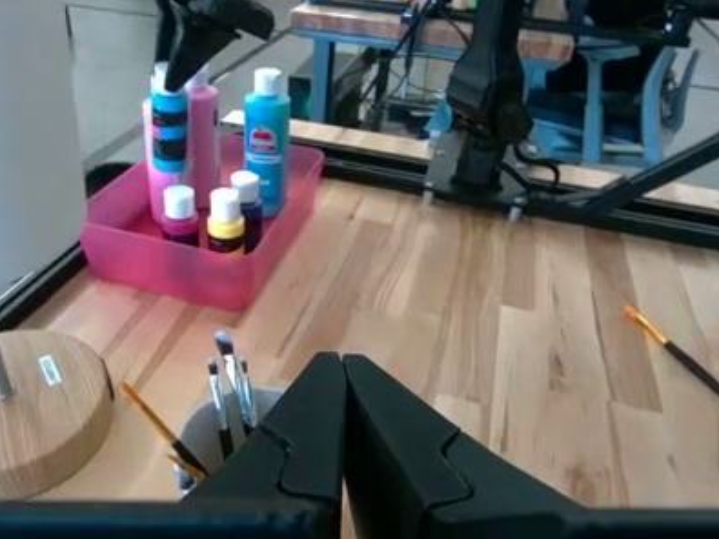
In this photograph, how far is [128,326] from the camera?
20.01 inches

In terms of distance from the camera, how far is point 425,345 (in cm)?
53.6

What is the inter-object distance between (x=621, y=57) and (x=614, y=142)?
0.314 meters

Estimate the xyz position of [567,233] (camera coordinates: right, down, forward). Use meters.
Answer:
(0.244, -0.042, 0.739)

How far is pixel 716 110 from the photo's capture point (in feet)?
11.547

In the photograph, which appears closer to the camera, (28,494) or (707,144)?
(28,494)

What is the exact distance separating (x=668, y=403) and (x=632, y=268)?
0.692 ft

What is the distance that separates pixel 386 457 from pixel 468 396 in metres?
0.433

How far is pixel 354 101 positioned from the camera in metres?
2.418

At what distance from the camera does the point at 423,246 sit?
677 mm

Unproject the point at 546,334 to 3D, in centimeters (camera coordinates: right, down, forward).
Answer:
(17.1, 6.1, 56.9)

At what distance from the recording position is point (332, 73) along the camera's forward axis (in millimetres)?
1968

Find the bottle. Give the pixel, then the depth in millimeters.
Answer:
(172,130), 580 millimeters

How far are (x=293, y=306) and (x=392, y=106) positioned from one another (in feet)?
7.812

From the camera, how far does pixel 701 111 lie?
347.0 cm

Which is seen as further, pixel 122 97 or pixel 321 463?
pixel 122 97

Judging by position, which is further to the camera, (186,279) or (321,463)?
(186,279)

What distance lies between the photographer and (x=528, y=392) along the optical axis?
500 mm
